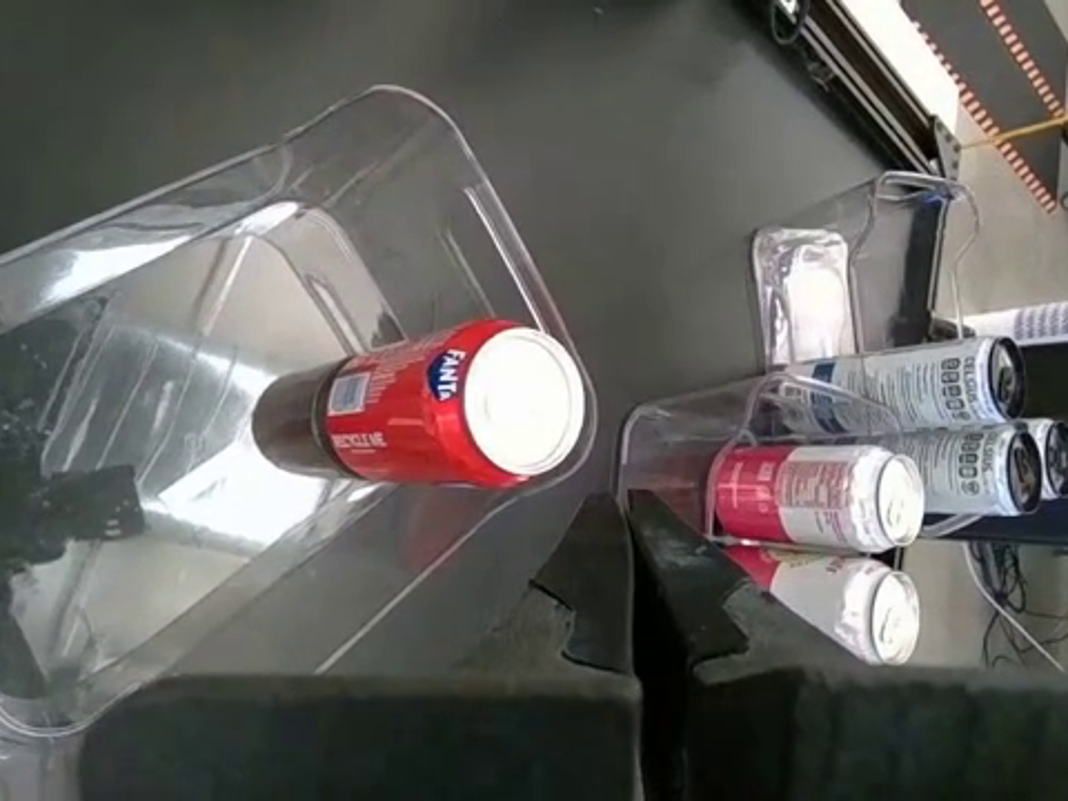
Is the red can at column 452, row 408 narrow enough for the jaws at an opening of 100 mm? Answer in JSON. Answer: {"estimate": true}
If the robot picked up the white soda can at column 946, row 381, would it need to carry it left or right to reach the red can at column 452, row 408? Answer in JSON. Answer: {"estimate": "left"}
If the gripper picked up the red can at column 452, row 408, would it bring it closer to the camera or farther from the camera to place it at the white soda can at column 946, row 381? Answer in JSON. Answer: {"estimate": "farther"}
